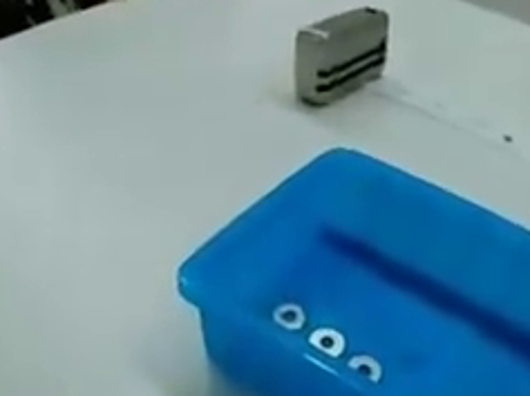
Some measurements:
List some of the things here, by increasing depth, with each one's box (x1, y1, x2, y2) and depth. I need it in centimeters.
1. white ring: [309, 327, 344, 358]; 20.8 cm
2. gray metal box: [295, 7, 389, 105]; 35.3 cm

